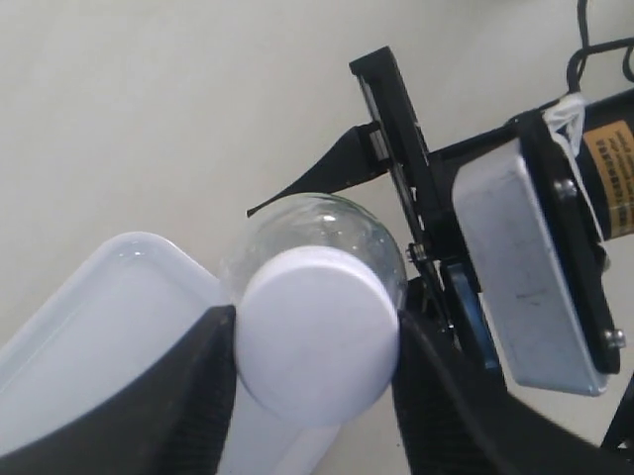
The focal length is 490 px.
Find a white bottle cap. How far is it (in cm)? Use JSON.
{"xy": [318, 322], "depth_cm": 10.6}
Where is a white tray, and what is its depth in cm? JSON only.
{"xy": [133, 299], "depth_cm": 31.0}
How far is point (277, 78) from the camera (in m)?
0.35
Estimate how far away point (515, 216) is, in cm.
13.1
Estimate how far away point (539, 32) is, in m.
0.41
